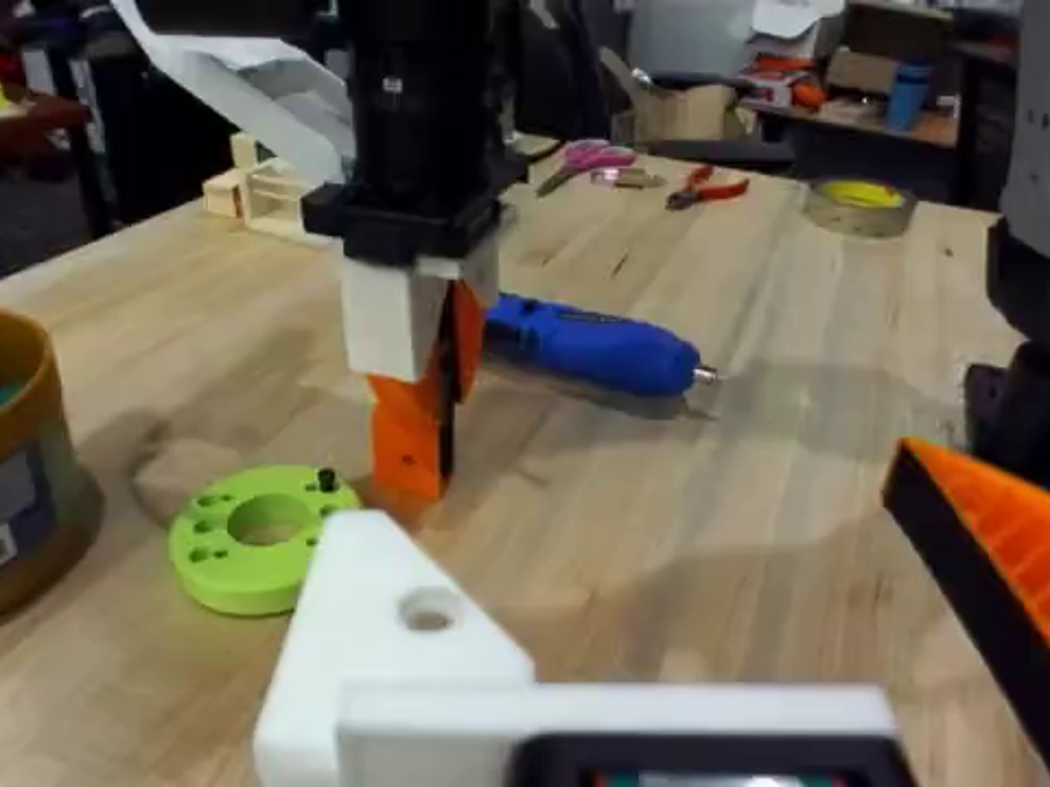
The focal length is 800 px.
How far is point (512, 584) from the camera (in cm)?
37.9
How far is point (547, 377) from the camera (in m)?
0.54
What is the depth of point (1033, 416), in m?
0.42
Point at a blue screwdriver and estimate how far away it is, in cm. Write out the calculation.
Pixel: (617, 353)
Endpoints: (593, 382), (609, 318)
Apparent size = √((609 - 593)² + (382 - 318)²) = 66 px
Actual size ≈ 4.2 cm
Depth = focal length · actual size / apparent size = 800 · 4.2 / 66 = 50.9 cm
